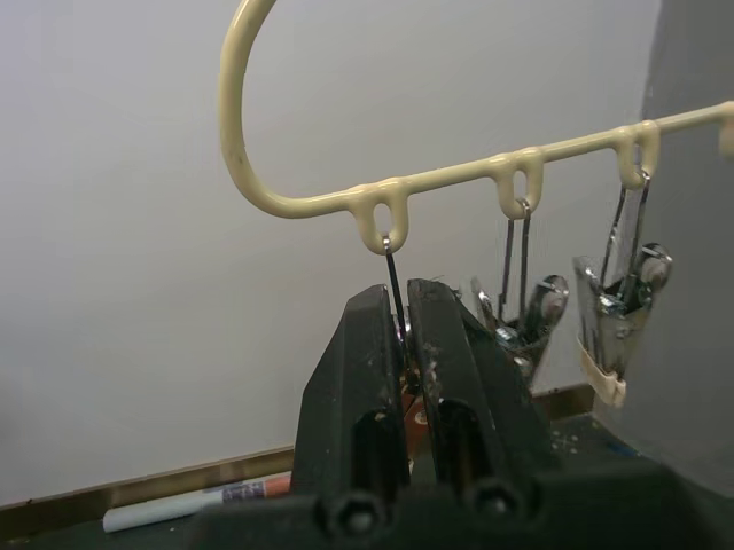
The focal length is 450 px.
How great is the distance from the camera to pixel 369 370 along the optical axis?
72mm

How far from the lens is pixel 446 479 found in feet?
0.198

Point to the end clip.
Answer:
(396,281)

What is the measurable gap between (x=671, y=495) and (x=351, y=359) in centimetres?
4.6

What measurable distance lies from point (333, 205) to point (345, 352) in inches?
1.54

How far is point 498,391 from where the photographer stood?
2.63 inches

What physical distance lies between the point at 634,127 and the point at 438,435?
112 mm

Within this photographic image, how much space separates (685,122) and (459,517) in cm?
17.1

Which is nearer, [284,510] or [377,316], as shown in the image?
[284,510]

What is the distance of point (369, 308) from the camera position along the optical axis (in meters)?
0.091

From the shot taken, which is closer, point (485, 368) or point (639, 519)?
point (639, 519)

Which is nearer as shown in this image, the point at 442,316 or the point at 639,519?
the point at 639,519

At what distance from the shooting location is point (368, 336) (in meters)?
0.080

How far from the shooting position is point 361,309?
0.299ft

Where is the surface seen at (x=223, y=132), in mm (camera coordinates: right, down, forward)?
(-34, -32, 102)

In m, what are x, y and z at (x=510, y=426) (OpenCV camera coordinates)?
(0.019, 0.022, 0.062)

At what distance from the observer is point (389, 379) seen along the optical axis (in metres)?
0.070

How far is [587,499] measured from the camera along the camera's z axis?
0.137ft
